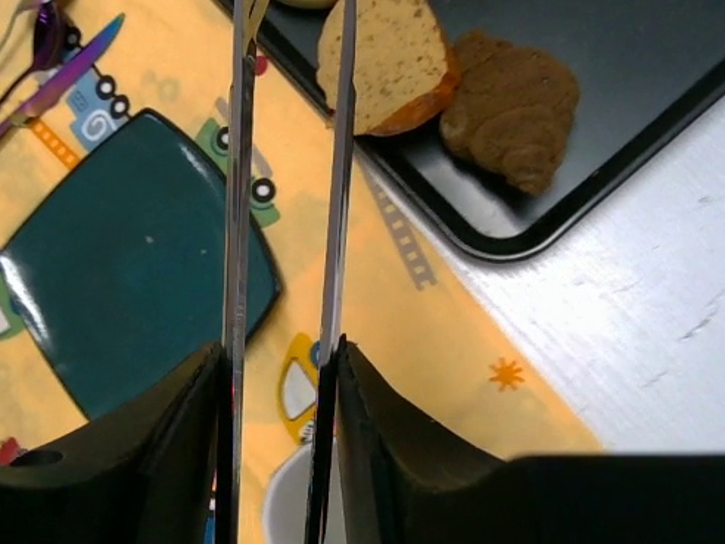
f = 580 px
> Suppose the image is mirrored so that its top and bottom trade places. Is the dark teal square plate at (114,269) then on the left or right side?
Left
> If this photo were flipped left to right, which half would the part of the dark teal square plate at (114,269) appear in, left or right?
Right
